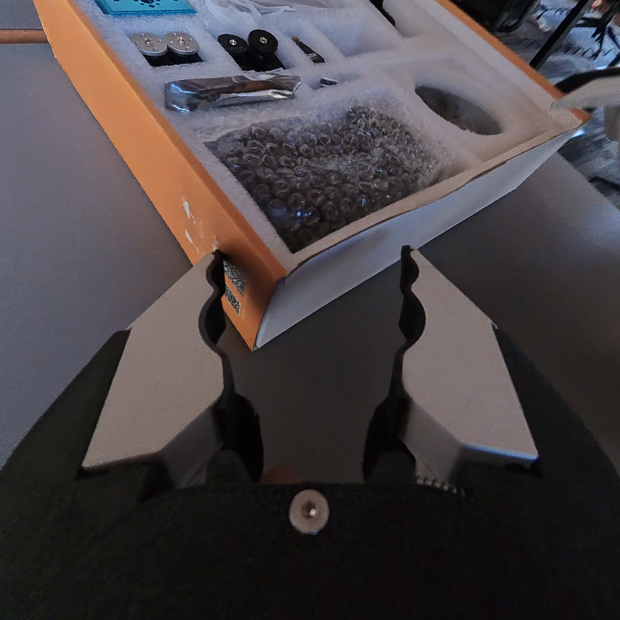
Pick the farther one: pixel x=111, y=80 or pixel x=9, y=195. Pixel x=9, y=195
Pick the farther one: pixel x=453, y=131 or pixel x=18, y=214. Pixel x=453, y=131
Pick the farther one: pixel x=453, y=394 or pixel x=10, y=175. Pixel x=10, y=175
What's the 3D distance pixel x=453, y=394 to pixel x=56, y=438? Approx. 80 mm
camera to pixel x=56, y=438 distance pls Approx. 67 mm
